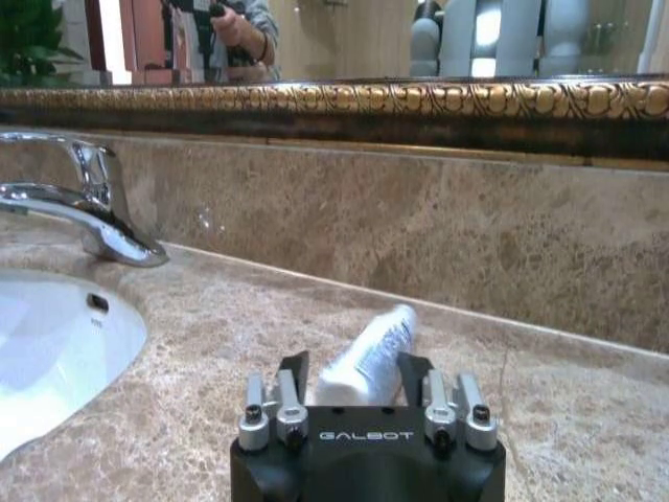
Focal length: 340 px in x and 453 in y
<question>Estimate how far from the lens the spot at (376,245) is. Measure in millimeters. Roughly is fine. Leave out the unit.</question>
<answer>397</answer>
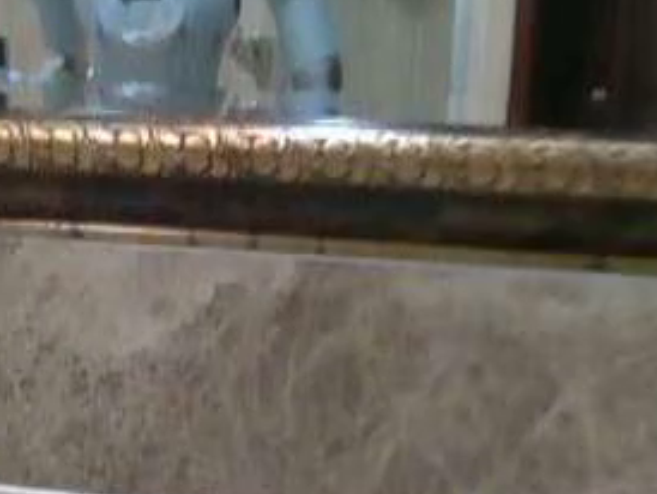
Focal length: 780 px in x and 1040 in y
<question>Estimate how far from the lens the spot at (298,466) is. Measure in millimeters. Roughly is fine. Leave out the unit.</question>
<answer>470</answer>
